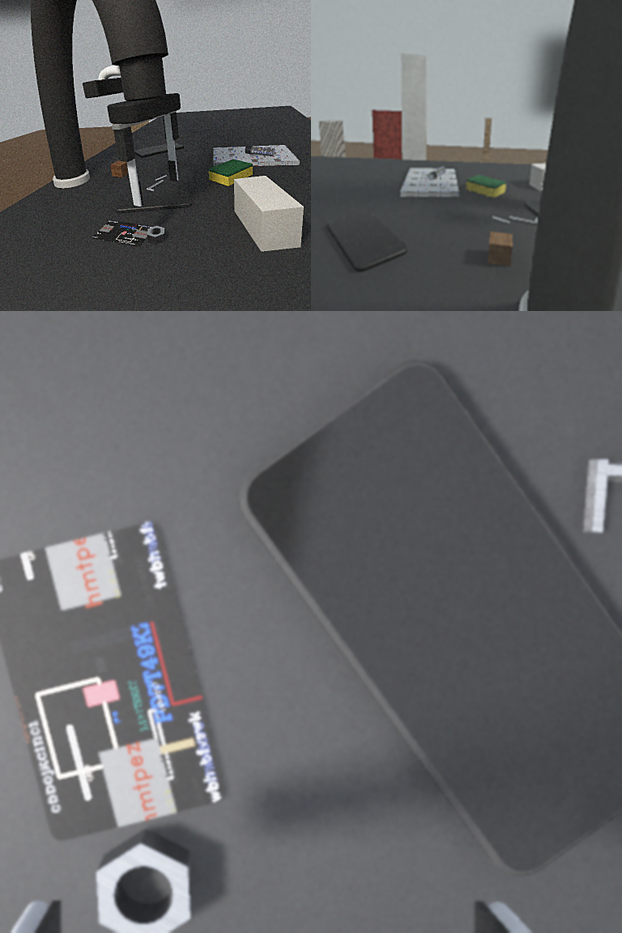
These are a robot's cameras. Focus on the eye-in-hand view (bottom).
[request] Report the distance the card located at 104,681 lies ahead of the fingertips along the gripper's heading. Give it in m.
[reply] Close to 0.060 meters.
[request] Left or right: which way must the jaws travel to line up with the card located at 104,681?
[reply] Looks like left.
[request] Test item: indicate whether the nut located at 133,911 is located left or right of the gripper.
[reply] Left.
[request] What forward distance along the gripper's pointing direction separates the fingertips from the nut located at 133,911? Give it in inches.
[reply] I'd say 2.2 inches.
